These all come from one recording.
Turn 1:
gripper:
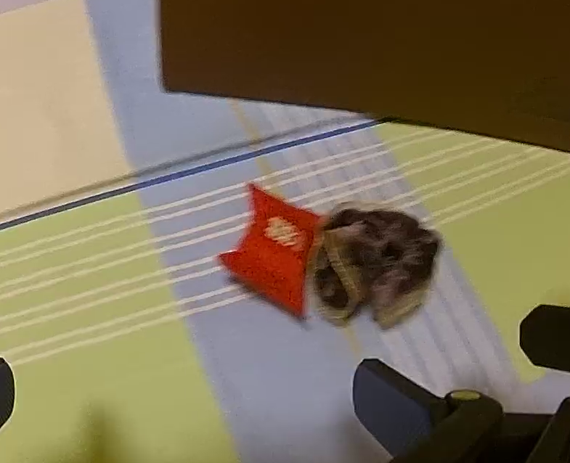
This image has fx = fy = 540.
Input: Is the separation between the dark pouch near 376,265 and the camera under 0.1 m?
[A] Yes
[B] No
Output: [B] No
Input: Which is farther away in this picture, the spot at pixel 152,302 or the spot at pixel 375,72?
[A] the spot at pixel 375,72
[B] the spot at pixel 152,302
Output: [A] the spot at pixel 375,72
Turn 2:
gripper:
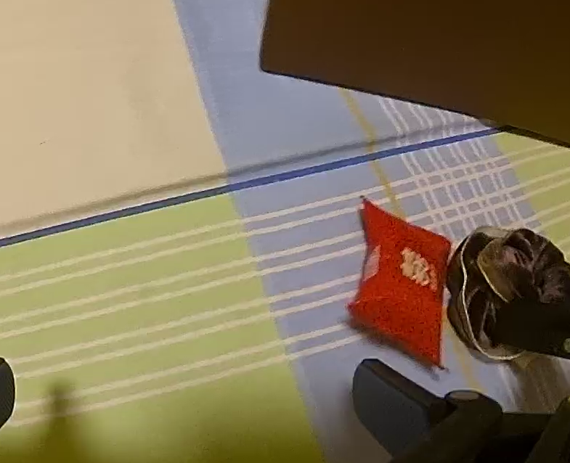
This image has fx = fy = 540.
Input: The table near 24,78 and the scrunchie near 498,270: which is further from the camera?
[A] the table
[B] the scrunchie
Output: [A] the table
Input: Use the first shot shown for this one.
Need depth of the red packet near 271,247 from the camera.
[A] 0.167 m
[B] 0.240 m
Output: [B] 0.240 m
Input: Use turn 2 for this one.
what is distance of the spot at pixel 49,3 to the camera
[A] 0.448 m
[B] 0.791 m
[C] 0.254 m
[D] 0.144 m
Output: [C] 0.254 m
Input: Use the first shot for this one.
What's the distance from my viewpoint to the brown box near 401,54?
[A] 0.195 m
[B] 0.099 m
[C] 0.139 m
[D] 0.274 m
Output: [D] 0.274 m
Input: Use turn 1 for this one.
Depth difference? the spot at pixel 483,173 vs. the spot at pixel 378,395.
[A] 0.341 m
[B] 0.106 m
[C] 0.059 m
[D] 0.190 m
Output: [D] 0.190 m
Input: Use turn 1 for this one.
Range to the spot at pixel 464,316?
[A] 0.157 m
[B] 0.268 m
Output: [B] 0.268 m
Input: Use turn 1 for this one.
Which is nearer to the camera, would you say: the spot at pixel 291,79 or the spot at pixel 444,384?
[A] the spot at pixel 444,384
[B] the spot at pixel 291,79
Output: [A] the spot at pixel 444,384
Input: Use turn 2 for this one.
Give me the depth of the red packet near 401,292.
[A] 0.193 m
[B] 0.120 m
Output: [A] 0.193 m
